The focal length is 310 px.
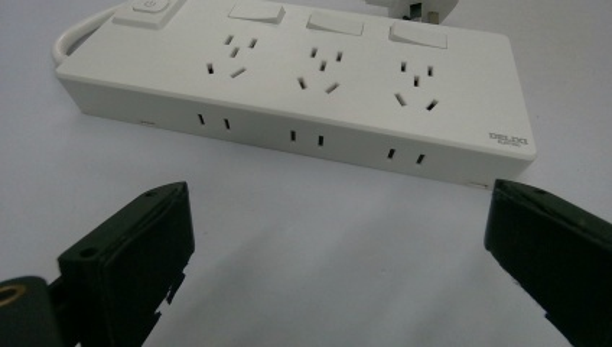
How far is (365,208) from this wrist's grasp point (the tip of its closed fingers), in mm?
28

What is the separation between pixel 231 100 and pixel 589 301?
12.9cm

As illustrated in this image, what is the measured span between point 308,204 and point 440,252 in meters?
0.057

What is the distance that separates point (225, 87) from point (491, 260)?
13.3 cm

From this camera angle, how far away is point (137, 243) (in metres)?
0.065

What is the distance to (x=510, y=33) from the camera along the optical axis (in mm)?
212

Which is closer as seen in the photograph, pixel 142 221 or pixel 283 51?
pixel 142 221

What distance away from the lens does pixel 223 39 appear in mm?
160

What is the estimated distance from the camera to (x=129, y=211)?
0.071m

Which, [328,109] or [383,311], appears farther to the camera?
[328,109]

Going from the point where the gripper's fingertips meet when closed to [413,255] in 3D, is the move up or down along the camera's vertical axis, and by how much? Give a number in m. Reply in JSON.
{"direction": "down", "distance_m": 0.025}

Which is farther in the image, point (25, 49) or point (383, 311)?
point (25, 49)

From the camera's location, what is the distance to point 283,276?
11.8 cm

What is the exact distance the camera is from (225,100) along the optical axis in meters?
0.136

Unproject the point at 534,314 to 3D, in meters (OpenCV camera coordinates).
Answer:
(0.082, 0.051, 0.112)

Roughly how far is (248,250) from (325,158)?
0.180 feet

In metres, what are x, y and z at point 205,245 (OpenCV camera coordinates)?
(-0.040, 0.028, 0.125)

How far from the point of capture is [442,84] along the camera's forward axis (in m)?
0.144

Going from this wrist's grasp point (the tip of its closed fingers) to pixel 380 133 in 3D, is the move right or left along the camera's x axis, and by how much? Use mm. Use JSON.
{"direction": "right", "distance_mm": 21}

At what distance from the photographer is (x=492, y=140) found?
0.127 m

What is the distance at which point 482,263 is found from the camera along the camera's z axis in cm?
12.2

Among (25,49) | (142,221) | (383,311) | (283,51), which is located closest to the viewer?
(142,221)

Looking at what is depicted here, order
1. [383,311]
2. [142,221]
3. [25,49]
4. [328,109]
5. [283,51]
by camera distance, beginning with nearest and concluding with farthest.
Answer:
[142,221] < [383,311] < [328,109] < [283,51] < [25,49]

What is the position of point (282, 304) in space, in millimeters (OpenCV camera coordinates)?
(-9, 47, 113)

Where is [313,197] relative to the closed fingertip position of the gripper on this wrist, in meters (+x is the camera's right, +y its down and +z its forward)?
(-0.006, 0.003, 0.024)

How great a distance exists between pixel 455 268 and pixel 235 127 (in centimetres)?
11.0

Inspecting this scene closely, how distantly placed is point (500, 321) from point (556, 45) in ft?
0.632
